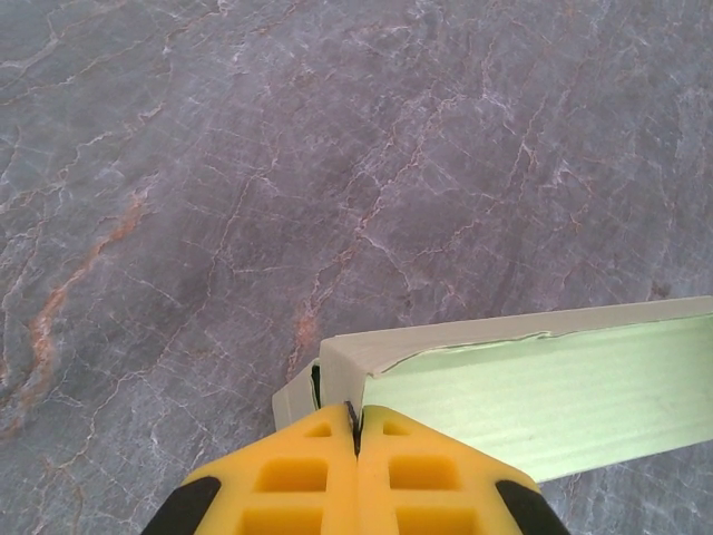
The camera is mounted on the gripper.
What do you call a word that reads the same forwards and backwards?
A word that reads the same in both directions is called a palindrome.
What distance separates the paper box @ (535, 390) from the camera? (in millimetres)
117
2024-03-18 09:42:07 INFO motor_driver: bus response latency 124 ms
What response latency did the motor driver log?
The logged bus response latency was 124 ms.
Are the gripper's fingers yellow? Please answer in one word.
Yes
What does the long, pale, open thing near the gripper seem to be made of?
It seems to be made of thin cardboard.
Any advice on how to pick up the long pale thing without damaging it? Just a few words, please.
Grip gently to avoid crushing it.
